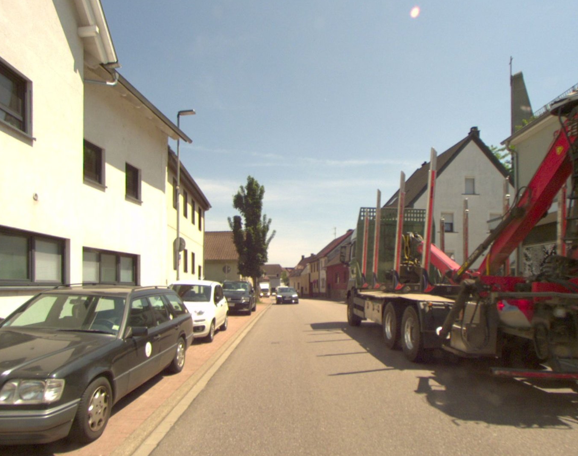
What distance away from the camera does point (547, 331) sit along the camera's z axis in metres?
3.59

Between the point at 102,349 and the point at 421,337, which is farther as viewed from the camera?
the point at 421,337

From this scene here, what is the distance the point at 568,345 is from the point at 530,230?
105 inches

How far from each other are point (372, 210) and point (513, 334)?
652 centimetres

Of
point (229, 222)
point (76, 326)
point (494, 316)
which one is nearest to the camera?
point (494, 316)

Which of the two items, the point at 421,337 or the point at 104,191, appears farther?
the point at 104,191

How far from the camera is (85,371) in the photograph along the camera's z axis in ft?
11.4

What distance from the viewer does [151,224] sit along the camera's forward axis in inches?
545

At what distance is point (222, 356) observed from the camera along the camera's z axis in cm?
832

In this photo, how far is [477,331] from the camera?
186 inches

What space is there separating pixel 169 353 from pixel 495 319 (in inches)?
183

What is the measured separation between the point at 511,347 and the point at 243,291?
1467 cm

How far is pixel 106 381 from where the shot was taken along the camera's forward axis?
371cm

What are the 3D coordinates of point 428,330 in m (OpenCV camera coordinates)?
(2.24, 1.66, 6.10)

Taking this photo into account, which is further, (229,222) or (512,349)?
(229,222)

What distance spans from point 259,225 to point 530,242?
83.0 ft

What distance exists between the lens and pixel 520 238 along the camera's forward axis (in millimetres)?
5948

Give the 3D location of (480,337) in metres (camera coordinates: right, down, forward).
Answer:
(2.43, 1.41, 4.83)

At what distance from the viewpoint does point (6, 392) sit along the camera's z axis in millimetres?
2991

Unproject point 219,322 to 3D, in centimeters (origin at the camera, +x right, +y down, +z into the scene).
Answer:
(-192, 257, 1029)

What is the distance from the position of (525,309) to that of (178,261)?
506 inches

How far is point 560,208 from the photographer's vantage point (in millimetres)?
5436

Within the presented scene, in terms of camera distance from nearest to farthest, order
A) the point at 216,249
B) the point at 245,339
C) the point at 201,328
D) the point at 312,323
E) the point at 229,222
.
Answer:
the point at 201,328, the point at 245,339, the point at 312,323, the point at 229,222, the point at 216,249
